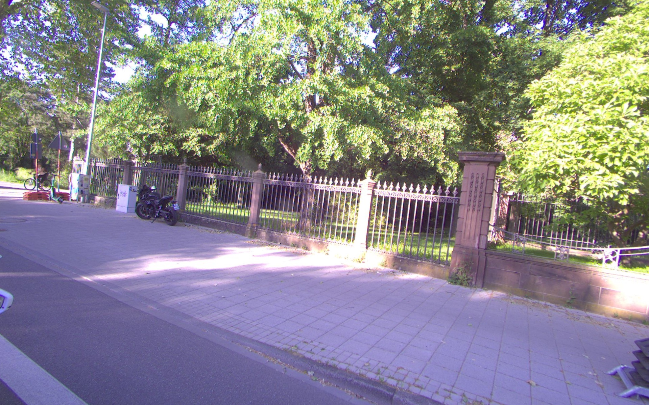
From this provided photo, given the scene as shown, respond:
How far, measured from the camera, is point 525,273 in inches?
259

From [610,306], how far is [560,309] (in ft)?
2.77

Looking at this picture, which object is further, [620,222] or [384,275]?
[620,222]

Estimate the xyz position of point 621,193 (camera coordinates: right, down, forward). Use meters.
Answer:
(4.44, -0.26, 5.01)

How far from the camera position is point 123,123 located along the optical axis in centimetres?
1592

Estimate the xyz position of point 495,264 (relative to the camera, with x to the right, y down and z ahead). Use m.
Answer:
(3.48, 1.04, 6.83)

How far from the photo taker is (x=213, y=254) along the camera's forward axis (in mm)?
7652

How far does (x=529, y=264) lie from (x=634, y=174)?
232cm

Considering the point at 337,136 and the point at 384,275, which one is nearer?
the point at 384,275

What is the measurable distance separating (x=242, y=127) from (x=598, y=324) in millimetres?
12056

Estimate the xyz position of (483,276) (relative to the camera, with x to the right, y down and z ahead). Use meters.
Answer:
(3.22, 1.28, 6.83)

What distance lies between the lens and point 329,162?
9720mm

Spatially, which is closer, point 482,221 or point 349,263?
point 482,221

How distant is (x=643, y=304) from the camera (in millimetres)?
5679

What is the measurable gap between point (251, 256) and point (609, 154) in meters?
6.80

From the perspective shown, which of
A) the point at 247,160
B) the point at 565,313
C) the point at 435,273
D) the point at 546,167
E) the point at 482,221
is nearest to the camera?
the point at 546,167

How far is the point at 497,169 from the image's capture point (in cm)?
696

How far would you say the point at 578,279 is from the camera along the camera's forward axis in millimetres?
6143

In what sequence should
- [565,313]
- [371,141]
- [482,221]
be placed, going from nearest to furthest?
[565,313] → [482,221] → [371,141]

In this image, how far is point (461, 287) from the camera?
6.86 metres

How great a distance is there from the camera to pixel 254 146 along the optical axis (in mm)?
27272

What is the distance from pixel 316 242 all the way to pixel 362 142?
9.35 ft

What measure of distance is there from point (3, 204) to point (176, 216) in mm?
7766
